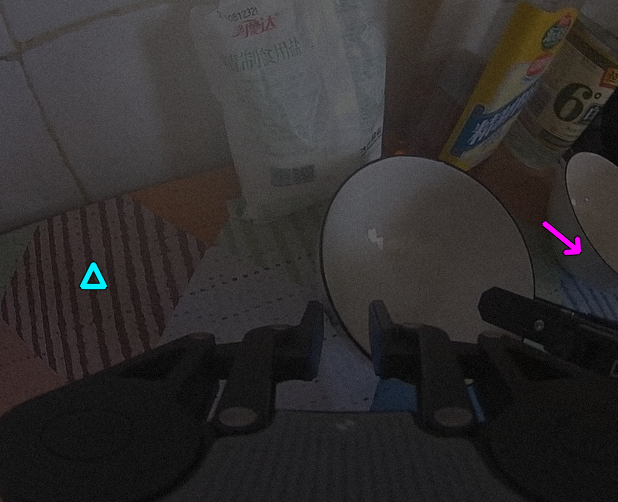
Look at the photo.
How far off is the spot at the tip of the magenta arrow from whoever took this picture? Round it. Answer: roughly 20 cm
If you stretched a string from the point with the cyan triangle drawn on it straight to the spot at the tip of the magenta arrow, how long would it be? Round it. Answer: roughly 32 cm
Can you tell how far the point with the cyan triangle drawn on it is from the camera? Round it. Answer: roughly 20 cm
